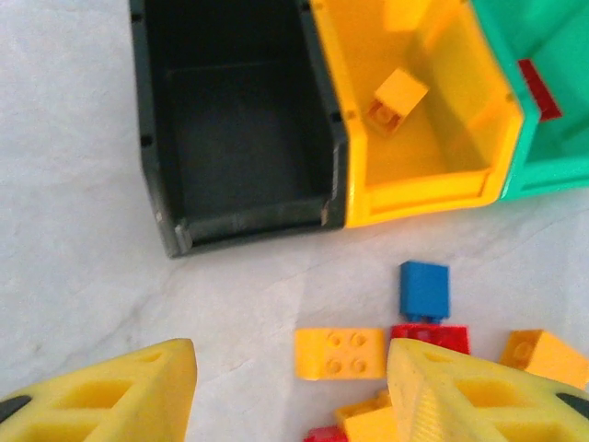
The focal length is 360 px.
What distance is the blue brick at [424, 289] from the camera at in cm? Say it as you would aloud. twenty-six centimetres
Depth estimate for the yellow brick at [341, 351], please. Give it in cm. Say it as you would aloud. twenty-three centimetres
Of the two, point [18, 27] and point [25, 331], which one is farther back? point [18, 27]
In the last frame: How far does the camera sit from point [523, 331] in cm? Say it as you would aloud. twenty-six centimetres
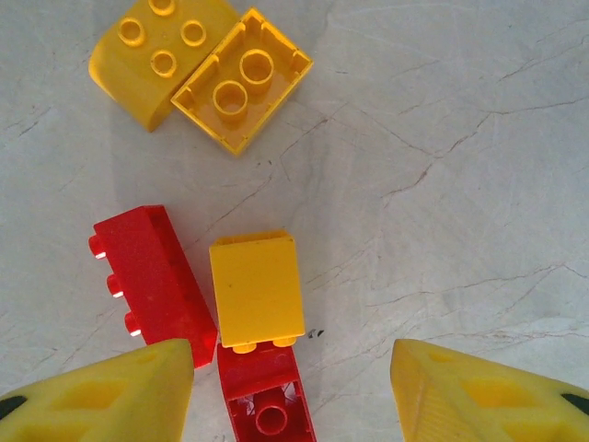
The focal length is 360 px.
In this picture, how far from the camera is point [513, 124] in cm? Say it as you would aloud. eighteen centimetres
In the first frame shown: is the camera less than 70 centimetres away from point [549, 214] yes
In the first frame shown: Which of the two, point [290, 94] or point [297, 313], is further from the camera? point [290, 94]
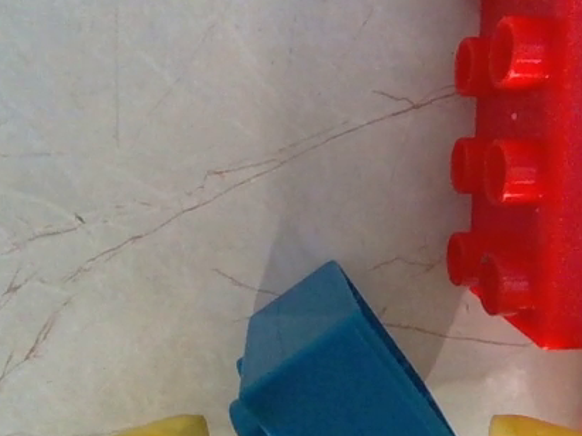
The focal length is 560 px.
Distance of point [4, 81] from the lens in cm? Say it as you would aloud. nine centimetres
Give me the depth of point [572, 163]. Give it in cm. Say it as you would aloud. seven centimetres
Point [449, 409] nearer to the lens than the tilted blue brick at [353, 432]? no
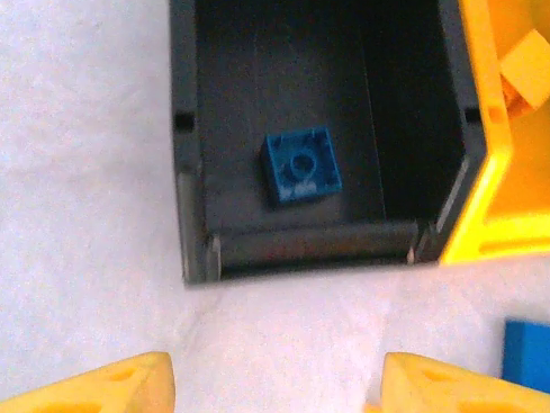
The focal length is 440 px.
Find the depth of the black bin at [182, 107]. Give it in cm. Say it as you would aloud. fifteen centimetres
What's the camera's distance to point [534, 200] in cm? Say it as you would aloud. twenty-six centimetres
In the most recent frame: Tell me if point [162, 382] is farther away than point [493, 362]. no
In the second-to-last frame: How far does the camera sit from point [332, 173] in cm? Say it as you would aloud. ten centimetres
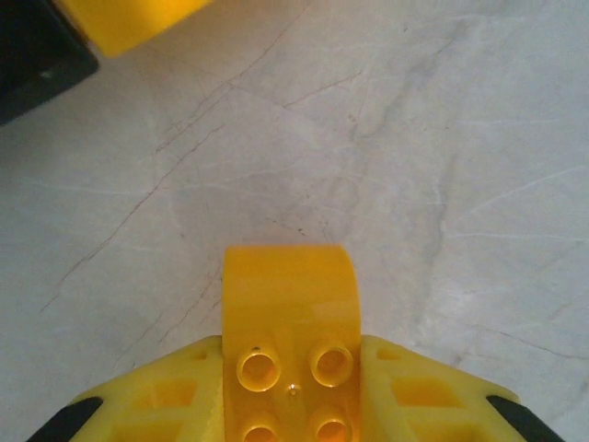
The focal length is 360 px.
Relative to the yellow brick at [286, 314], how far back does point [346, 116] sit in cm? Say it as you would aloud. three centimetres
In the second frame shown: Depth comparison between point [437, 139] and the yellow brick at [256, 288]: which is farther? point [437, 139]
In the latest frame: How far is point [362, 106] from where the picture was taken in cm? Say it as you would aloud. eleven centimetres
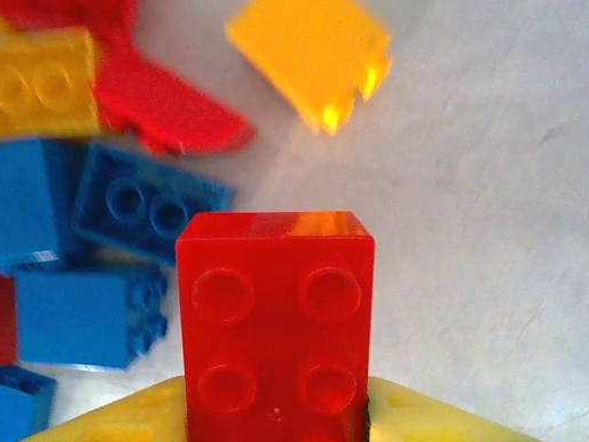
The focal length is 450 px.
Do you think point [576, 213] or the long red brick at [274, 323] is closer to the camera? the long red brick at [274, 323]
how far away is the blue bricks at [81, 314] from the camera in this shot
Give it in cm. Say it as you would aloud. fourteen centimetres
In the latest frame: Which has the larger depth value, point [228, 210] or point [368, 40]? point [228, 210]
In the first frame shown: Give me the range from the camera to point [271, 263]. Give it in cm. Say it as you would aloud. twenty-seven centimetres
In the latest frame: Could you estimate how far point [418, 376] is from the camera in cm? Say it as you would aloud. seventeen centimetres
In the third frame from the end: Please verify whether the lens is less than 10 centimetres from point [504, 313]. no
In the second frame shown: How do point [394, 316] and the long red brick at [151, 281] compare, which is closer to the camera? the long red brick at [151, 281]
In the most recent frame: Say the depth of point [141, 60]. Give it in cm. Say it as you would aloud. thirteen centimetres
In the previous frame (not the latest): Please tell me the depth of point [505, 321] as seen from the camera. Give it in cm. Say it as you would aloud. thirteen centimetres
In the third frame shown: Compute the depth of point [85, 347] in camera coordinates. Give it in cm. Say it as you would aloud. ten centimetres
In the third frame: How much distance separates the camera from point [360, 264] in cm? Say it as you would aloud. ten centimetres
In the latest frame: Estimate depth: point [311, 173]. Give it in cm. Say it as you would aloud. sixteen centimetres
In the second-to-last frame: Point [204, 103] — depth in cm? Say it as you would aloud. eleven centimetres
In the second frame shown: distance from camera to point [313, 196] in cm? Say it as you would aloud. seventeen centimetres
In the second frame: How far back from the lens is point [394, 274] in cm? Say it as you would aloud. seventeen centimetres
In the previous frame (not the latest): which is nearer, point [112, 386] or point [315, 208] point [112, 386]
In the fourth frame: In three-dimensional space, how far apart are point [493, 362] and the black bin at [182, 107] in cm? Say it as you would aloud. twenty-one centimetres
